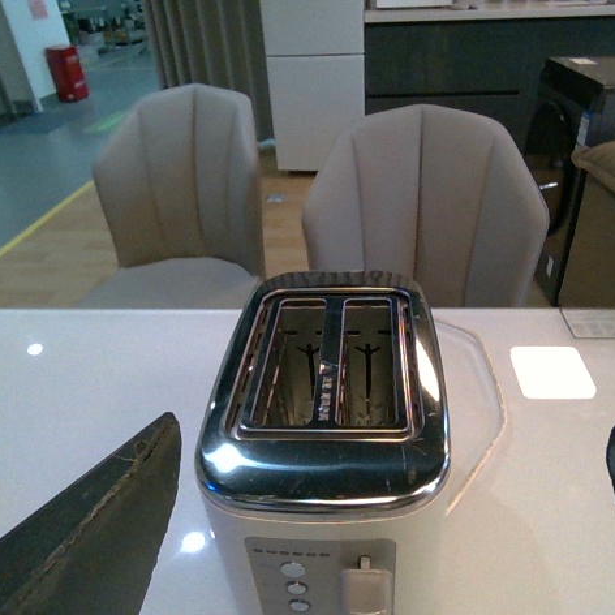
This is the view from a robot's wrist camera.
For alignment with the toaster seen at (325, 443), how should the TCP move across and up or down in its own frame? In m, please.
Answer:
0.023 metres to the left, 0.141 metres down.
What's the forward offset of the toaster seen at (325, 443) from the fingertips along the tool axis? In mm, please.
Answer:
Approximately 146 millimetres.
